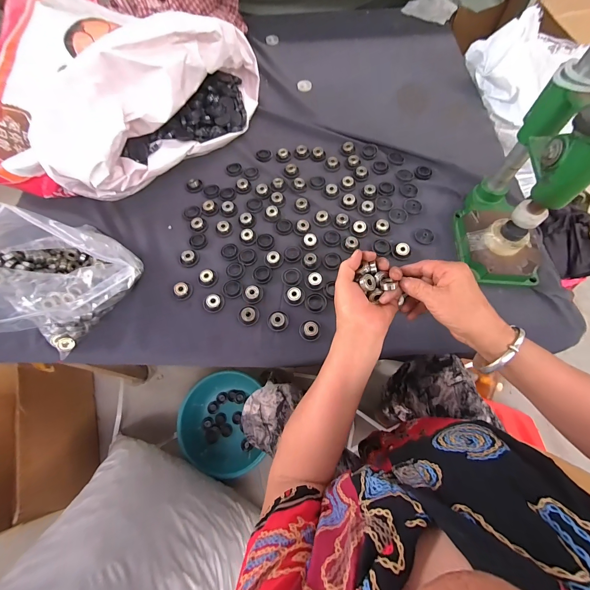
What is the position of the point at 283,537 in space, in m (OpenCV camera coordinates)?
(-0.010, 0.230, 0.270)

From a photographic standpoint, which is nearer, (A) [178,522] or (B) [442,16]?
(A) [178,522]

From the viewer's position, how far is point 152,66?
45.0cm

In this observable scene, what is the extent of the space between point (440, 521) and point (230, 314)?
35.7cm

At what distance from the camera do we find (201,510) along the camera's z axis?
1.921ft

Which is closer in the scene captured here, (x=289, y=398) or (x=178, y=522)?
(x=289, y=398)

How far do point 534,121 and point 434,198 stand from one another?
6.88 inches

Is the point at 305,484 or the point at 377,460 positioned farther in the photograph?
the point at 377,460

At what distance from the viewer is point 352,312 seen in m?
0.347

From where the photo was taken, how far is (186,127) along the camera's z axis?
0.577 m

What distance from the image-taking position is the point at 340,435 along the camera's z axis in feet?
1.160

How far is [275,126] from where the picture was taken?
0.631 m

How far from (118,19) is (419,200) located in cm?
74.8

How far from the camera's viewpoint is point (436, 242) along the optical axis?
1.643 feet

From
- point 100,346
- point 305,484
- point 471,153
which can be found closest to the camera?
point 305,484

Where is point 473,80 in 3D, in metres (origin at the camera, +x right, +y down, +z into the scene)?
(0.432, -0.521, 0.690)

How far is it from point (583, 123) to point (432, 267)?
0.649 ft

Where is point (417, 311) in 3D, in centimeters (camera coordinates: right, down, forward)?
(15.8, 2.1, 36.6)

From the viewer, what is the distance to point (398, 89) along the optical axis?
0.693 meters

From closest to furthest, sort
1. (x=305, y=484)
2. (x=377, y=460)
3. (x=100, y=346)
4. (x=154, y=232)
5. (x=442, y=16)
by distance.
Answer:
(x=305, y=484), (x=377, y=460), (x=100, y=346), (x=154, y=232), (x=442, y=16)

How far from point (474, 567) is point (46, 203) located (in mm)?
786

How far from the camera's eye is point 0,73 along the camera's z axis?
0.488 meters

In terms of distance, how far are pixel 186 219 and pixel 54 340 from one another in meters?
0.288
